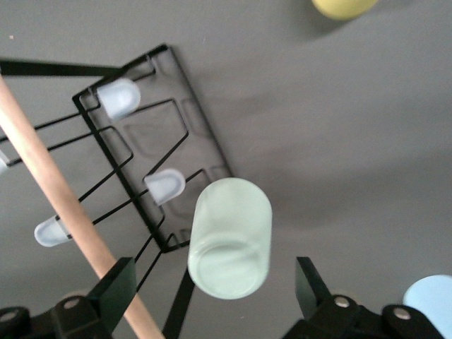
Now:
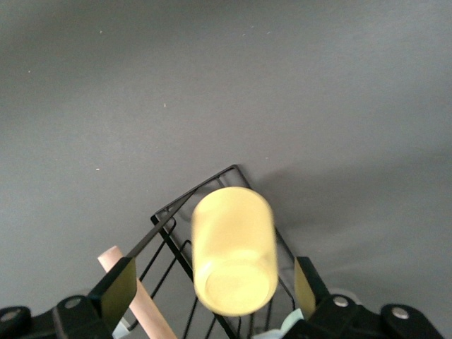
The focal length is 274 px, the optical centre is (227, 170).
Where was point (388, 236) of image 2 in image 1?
[318, 139]
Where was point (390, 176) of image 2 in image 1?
[327, 73]
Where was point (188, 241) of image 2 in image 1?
[114, 131]
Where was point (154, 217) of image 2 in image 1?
[76, 98]
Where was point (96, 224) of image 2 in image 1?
hidden
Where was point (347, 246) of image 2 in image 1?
[278, 146]
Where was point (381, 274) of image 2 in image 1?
[307, 178]
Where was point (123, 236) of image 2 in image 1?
[41, 121]
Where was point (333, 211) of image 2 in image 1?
[267, 107]
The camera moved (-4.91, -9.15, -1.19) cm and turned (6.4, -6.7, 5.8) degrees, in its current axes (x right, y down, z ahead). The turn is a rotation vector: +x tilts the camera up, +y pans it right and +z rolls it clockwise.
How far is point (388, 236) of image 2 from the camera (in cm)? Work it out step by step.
Match in image 1: (318, 139)
Lens distortion: small
Without the rotation = (318, 139) rotated by (-6.4, 6.7, -5.8) degrees = (352, 158)
Parallax in y = 158 − 236 = -78 px
Pixels from centre = 158 − 170 = -12 px
Depth = (focal length × move down − pixels from centre × move ahead) / parallax = (274 × (-9.15) − (-12) × (-1.19)) / (-78) = (-2507.1 − 14.28) / (-78) = -2521.38 / (-78) = 32.3 cm
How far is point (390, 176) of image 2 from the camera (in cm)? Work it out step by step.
Match in image 1: (327, 73)
Lens distortion: small
Without the rotation = (327, 73) rotated by (-6.4, 6.7, -5.8) degrees = (352, 91)
Parallax in y = 91 − 176 = -85 px
Pixels from centre = 91 − 170 = -79 px
Depth = (focal length × move down − pixels from centre × move ahead) / parallax = (274 × (-9.15) − (-79) × (-1.19)) / (-85) = (-2507.1 − 94.01) / (-85) = -2601.11 / (-85) = 30.6 cm
